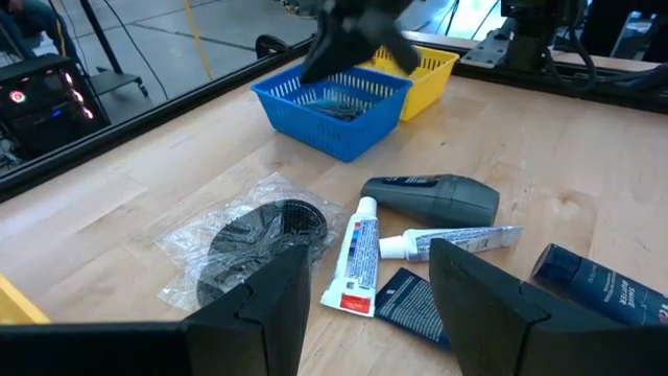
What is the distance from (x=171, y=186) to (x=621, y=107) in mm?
555

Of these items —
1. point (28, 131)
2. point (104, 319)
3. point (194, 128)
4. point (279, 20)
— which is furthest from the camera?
point (279, 20)

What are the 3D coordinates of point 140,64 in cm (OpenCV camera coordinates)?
(-182.8, -118.6, 311.5)

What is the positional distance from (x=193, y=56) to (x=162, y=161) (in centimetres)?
333.3

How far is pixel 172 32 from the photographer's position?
383.2 centimetres

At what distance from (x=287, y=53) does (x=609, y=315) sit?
1.900 feet

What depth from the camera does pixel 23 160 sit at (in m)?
2.009

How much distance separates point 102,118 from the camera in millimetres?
2296

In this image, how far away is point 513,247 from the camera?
26.9cm

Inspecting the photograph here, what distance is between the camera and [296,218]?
11.53 inches

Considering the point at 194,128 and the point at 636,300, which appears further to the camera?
the point at 194,128

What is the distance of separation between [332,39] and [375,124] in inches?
3.71

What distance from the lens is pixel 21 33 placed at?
211.5cm

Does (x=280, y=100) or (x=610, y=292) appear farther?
(x=280, y=100)

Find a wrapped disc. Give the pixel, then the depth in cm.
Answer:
(256, 235), 28.1 cm

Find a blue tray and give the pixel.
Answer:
[334, 110]

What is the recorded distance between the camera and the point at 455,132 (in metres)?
0.404

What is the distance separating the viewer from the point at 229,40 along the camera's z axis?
3.599 metres

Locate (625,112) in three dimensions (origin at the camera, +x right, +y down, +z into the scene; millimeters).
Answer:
(362, -100, 419)
